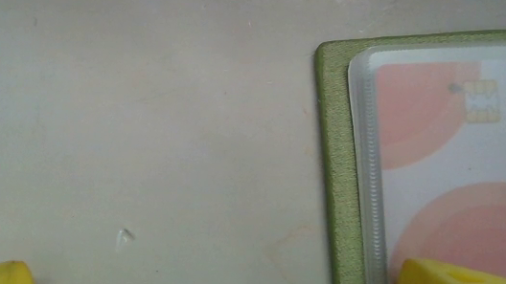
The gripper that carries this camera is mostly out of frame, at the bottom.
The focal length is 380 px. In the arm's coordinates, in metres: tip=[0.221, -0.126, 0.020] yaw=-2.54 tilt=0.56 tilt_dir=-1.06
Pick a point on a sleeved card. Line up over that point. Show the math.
Sleeved card: pixel (448, 131)
Where the gripper would land: (212, 271)
Error right in the picture ≈ 0.064 m
Error up in the picture ≈ 0.037 m
Picture right, in the arm's axes = (cos(yaw), sin(yaw)) = (cos(-2.54), sin(-2.54)) = (-0.824, -0.566)
Picture up, in the arm's axes = (-sin(yaw), cos(yaw)) = (0.566, -0.824)
Move = error right × picture right + error up × picture up = 0.064 × (-0.824, -0.566) + 0.037 × (0.566, -0.824) = (-0.032, -0.067) m
Goal = tip + move = (0.221, -0.126) + (-0.032, -0.067) = (0.189, -0.193) m
Distance to move = √((-0.032)² + (-0.067)²) = 0.074 m
Lined up already (within 0.02 m)? 0.074 ≥ 0.02, so no
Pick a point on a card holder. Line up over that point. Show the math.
Card holder: pixel (334, 199)
Where the gripper would land: (212, 271)
Error right in the picture ≈ 0.034 m
Error up in the picture ≈ 0.019 m
Picture right, in the arm's axes = (cos(yaw), sin(yaw)) = (cos(-2.54), sin(-2.54)) = (-0.824, -0.566)
Picture up, in the arm's axes = (-sin(yaw), cos(yaw)) = (0.566, -0.824)
Move = error right × picture right + error up × picture up = 0.034 × (-0.824, -0.566) + 0.019 × (0.566, -0.824) = (-0.017, -0.035) m
Goal = tip + move = (0.221, -0.126) + (-0.017, -0.035) = (0.204, -0.161) m
Distance to move = √((-0.017)² + (-0.035)²) = 0.039 m
Lined up already (within 0.02 m)? 0.039 ≥ 0.02, so no
